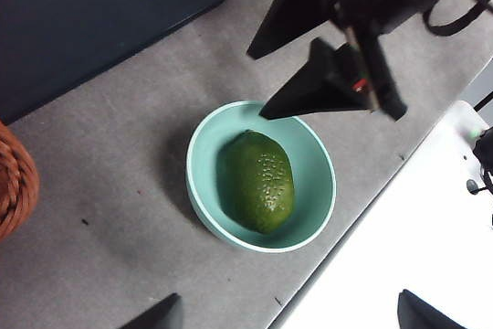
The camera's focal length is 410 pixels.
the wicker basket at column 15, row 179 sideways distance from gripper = 154 mm to the left
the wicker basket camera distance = 231 mm
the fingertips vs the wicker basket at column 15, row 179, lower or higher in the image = lower
